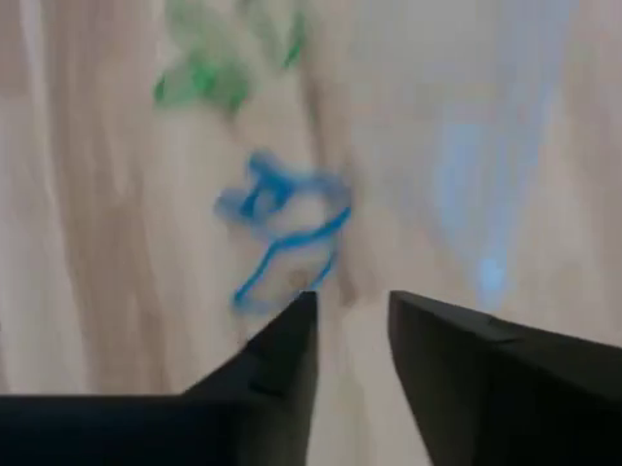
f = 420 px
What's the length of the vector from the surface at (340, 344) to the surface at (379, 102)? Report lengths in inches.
Close to 6.5in.
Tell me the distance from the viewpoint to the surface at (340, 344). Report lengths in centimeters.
Roughly 27.3cm.
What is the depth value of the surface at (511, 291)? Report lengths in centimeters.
The depth is 27.9cm.
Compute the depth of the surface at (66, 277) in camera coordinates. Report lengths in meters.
I'd estimate 0.271m.
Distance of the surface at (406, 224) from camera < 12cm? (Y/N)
N
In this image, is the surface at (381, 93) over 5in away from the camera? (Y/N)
Y
